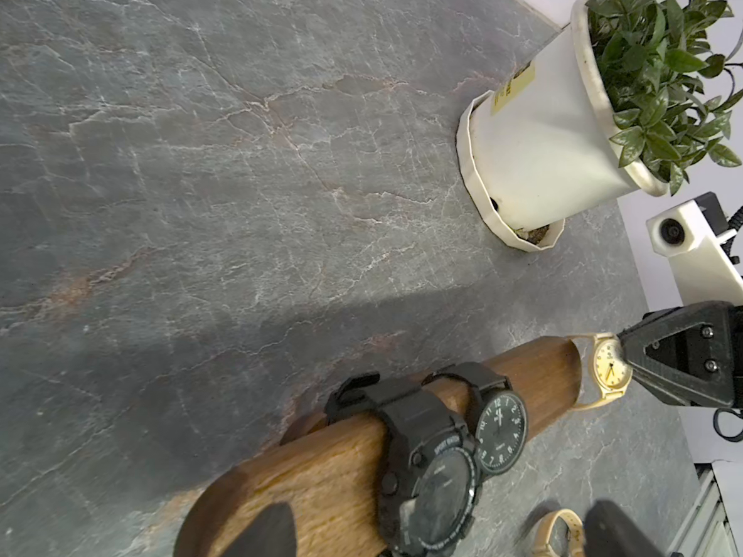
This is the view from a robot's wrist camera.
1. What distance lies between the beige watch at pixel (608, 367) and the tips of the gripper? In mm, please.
Looks like 207 millimeters.
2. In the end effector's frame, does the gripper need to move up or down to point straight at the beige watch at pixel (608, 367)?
You'd move down.
